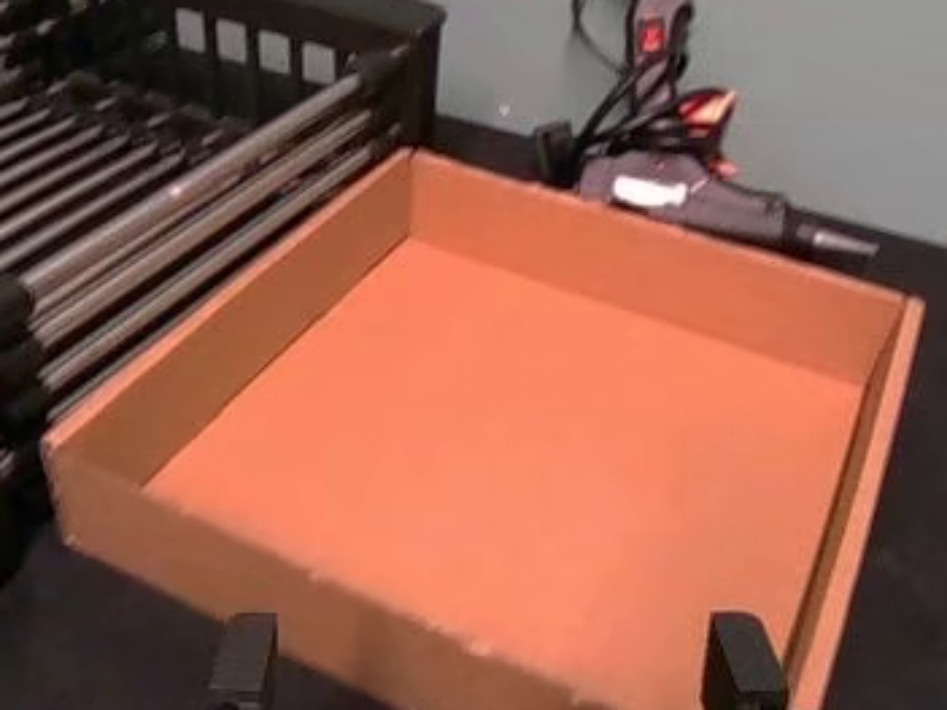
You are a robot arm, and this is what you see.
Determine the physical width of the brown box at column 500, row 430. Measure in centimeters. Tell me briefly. Probably around 20.2 cm.
